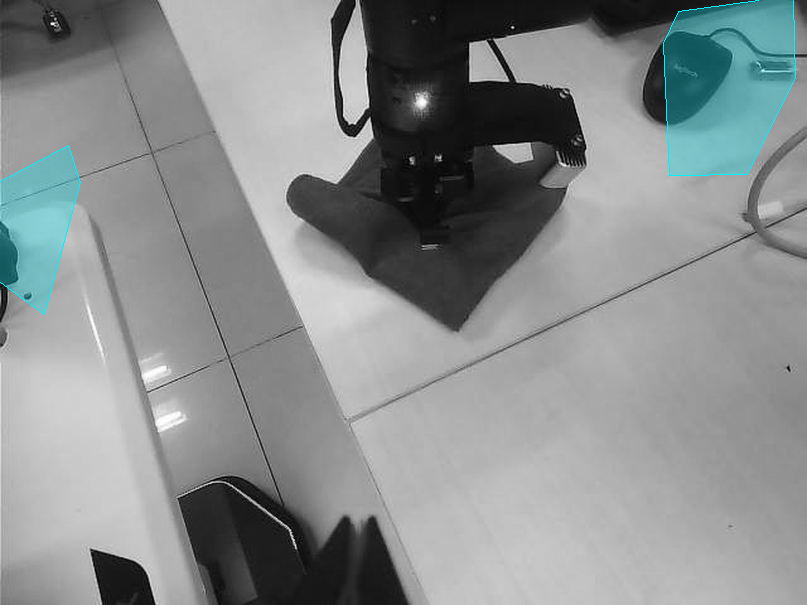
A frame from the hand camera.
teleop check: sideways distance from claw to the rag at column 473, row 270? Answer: right 4.9cm
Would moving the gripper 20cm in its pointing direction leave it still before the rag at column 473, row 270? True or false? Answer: true
